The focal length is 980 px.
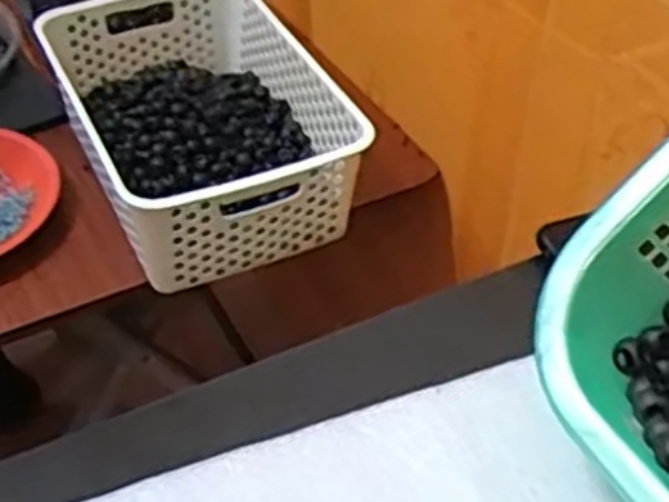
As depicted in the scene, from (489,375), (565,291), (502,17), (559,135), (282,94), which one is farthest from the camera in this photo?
(282,94)

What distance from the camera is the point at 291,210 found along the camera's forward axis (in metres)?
0.78

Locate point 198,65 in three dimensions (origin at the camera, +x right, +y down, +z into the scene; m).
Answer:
(-0.139, -0.190, 0.995)

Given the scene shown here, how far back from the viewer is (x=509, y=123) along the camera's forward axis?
84.7 cm

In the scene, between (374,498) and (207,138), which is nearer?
(374,498)

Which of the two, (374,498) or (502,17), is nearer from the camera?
(374,498)

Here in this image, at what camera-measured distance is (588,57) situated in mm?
746

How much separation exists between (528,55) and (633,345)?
1.336 ft

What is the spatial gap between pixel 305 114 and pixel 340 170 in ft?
0.37

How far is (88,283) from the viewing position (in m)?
0.82

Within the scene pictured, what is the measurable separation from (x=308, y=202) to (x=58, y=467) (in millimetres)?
401

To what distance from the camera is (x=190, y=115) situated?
2.804 feet

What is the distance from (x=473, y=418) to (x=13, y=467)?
20.2cm

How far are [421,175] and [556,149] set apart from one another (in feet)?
0.46

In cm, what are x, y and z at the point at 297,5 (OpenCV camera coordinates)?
(-4.5, -30.0, 118.6)

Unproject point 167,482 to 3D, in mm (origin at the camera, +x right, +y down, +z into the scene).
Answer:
(-70, 97, 414)

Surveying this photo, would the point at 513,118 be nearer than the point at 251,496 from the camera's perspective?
No

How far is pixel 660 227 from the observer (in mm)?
410

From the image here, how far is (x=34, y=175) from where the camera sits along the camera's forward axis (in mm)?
901

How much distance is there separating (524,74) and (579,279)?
420 mm

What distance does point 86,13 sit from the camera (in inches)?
36.27

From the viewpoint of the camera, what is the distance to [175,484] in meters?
0.41

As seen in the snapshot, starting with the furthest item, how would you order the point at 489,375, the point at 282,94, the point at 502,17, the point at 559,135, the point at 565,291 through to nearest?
the point at 282,94, the point at 559,135, the point at 502,17, the point at 489,375, the point at 565,291
